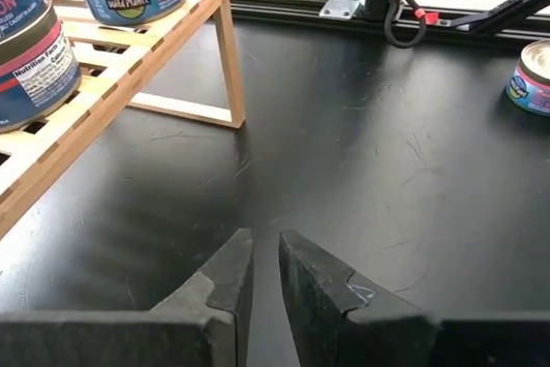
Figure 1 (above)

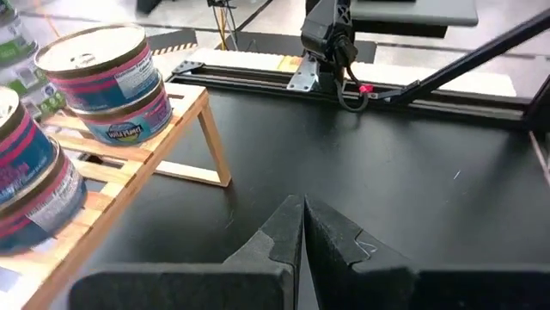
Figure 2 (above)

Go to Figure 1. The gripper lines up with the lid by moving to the right.
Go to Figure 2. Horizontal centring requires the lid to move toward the right.
